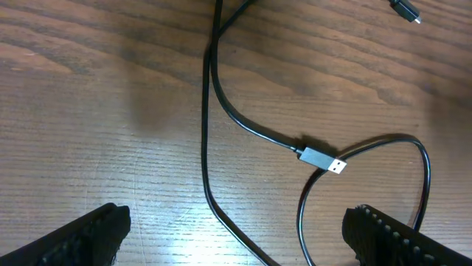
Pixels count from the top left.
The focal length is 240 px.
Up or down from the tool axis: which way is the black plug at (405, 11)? up
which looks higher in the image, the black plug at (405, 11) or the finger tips the black plug at (405, 11)
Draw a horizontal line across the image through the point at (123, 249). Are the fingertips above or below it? above
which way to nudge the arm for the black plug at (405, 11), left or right right
